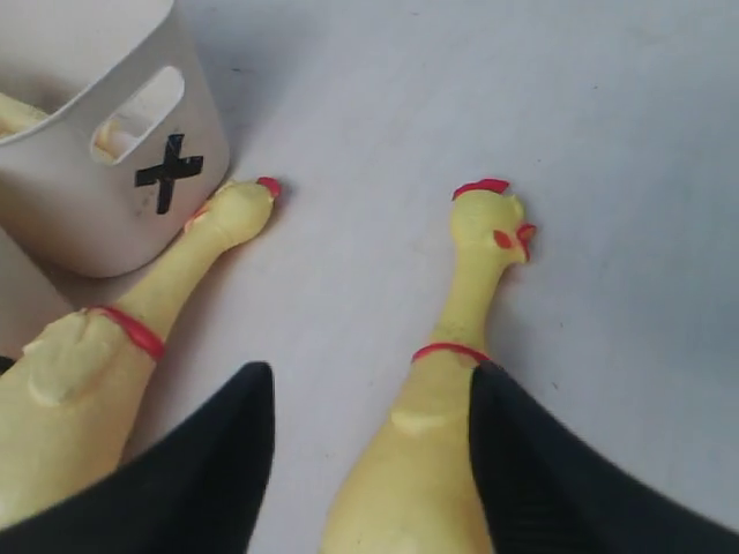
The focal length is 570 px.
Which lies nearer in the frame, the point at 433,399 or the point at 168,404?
the point at 433,399

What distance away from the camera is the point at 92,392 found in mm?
294

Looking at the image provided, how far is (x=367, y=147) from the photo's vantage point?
466 mm

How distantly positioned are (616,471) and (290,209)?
14.83 inches

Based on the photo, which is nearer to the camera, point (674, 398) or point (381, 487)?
point (381, 487)

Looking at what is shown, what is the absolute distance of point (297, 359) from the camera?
0.362 meters

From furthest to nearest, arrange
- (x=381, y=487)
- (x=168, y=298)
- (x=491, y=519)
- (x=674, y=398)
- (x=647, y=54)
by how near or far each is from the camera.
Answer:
(x=647, y=54)
(x=168, y=298)
(x=674, y=398)
(x=381, y=487)
(x=491, y=519)

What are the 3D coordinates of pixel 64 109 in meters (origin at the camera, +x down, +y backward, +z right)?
(-0.076, -0.307, -0.162)

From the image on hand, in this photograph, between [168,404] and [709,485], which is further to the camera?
[168,404]

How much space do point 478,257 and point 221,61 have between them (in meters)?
0.363

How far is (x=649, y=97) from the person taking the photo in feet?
1.487

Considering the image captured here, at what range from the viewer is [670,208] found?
0.388 metres

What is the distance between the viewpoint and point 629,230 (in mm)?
383

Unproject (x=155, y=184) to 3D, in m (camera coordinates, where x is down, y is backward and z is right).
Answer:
(-0.046, -0.387, -0.144)

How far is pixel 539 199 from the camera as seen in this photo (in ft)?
1.343

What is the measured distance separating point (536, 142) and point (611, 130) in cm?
5.6

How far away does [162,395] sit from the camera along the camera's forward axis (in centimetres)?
36.1

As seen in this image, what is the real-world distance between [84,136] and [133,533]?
310 millimetres

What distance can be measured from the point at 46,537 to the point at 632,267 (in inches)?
14.52

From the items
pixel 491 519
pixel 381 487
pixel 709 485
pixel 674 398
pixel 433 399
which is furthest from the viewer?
pixel 674 398

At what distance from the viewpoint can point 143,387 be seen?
12.86 inches

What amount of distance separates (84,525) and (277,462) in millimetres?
280

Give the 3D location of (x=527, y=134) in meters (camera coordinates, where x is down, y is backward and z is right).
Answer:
(-0.092, -0.449, 0.126)
